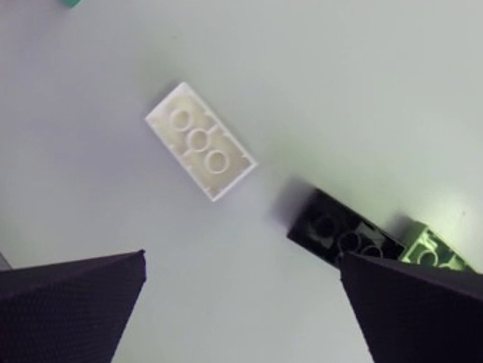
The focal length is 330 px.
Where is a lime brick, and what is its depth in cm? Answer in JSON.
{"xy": [430, 246], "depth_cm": 16.5}
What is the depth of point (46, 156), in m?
0.216
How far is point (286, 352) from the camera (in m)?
0.198
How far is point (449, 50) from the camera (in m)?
0.177
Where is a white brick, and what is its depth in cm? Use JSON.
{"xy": [200, 140], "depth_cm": 19.9}
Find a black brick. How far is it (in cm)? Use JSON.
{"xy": [346, 233], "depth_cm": 17.0}
